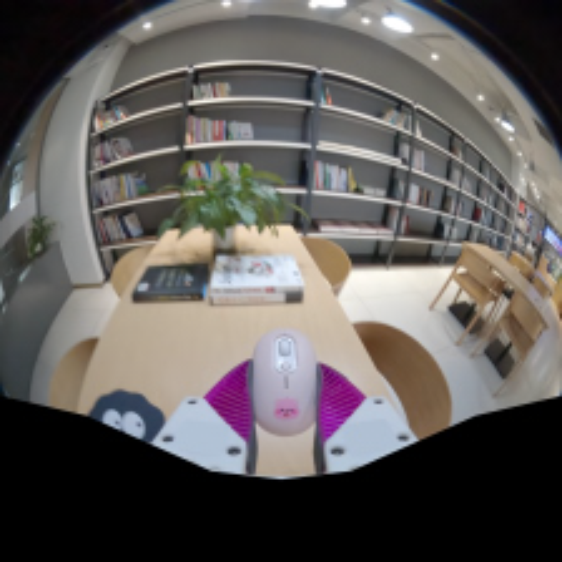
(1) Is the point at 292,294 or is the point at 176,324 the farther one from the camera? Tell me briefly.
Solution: The point at 292,294.
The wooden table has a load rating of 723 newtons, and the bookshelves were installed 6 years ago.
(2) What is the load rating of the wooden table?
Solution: The wooden table has a load rating of 723 newtons.
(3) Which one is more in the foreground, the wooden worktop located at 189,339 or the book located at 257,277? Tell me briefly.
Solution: Should be the wooden worktop.
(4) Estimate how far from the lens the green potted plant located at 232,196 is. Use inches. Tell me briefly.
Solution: It's 23.6 in away.
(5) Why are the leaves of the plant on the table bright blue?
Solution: The leaves of the plant on the table are green, not blue.
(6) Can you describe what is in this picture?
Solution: A gripper with purple pads holds a computer mouse over a wooden table with books and a leafy plant on it, in a room lined with bookshelves.
